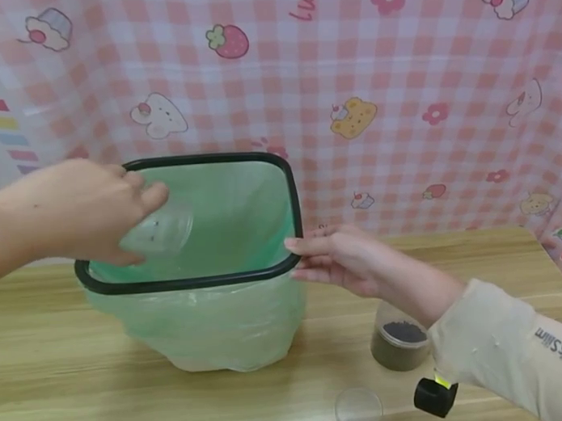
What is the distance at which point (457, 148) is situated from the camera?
60.4 cm

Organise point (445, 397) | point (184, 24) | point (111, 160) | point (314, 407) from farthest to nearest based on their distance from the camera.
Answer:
1. point (111, 160)
2. point (314, 407)
3. point (184, 24)
4. point (445, 397)

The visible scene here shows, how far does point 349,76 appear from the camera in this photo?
0.52m

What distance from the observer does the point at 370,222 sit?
73.9 cm

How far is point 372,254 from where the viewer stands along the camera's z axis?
339mm

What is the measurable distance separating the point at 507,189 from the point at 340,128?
34.2 centimetres

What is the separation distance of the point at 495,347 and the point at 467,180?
1.488 ft

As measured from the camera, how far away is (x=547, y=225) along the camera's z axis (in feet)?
2.25

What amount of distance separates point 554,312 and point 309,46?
0.59m

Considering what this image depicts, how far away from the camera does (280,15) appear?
1.515 feet

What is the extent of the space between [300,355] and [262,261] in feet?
0.59

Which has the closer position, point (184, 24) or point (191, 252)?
point (184, 24)

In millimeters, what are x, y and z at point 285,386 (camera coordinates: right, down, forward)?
(6, 276, 555)

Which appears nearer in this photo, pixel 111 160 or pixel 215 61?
pixel 215 61

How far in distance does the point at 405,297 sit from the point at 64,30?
1.407ft

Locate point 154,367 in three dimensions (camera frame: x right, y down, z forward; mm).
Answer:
(-182, 254, 594)

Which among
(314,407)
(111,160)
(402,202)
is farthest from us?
(402,202)

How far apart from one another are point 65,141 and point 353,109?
0.36m

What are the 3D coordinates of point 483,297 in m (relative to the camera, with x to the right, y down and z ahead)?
(0.149, 0.071, 0.279)

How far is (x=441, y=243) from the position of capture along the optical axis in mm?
754

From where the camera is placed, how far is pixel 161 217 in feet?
1.78

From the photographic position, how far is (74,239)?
287 millimetres

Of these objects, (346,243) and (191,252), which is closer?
(346,243)
